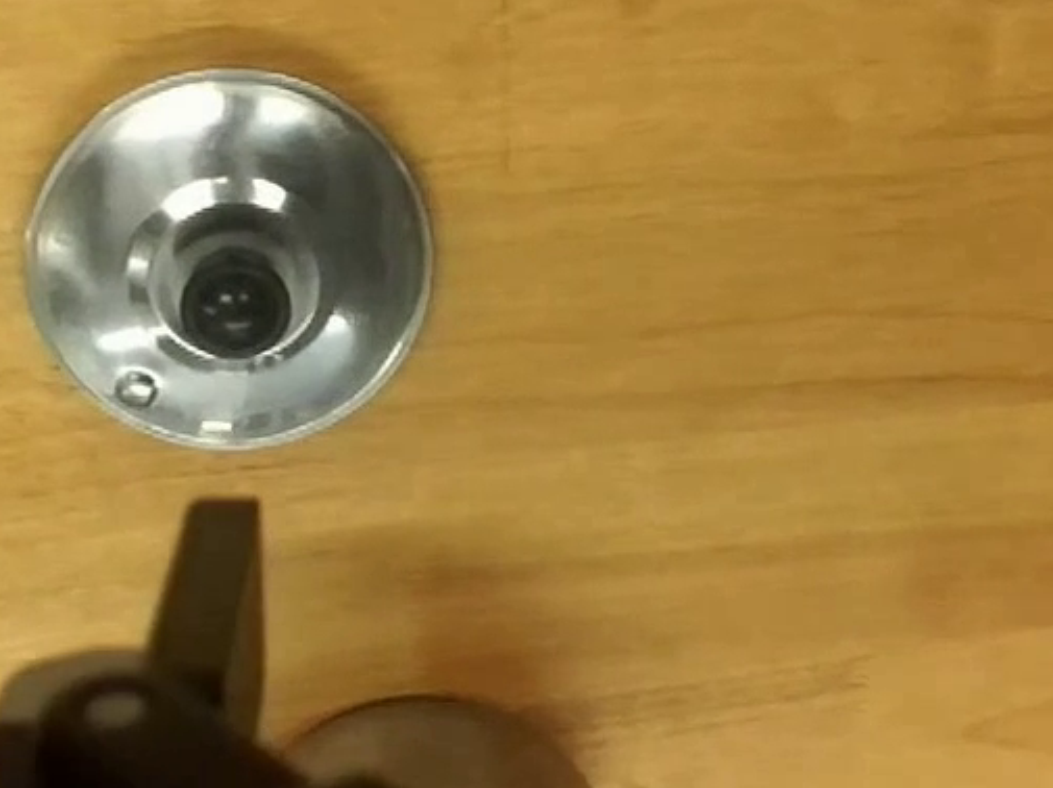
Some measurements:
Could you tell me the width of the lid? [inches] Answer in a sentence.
Edge to edge, the lid spans 3.7 inches.

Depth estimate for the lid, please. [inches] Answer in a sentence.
Measured from the camera, the lid is 13.7 inches away.

